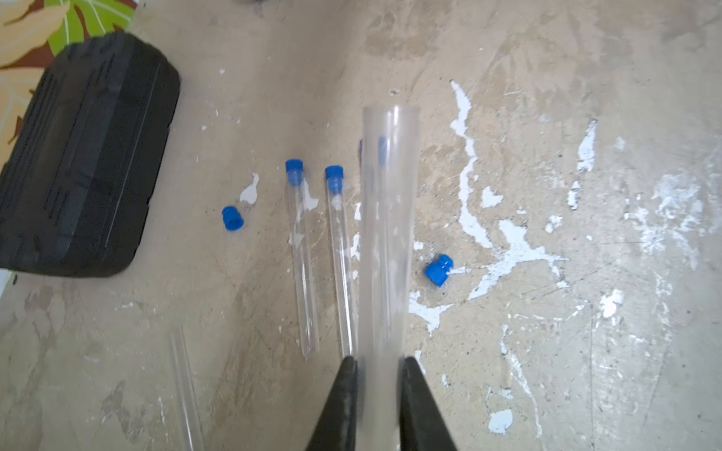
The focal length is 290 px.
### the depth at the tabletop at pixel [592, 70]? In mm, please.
211mm

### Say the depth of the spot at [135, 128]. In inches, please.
12.4in

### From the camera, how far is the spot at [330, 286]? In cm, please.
24.7cm

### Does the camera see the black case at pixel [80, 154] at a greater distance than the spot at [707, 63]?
Yes

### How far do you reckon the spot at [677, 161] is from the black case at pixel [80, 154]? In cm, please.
49.4cm

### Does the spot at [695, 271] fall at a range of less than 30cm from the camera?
Yes

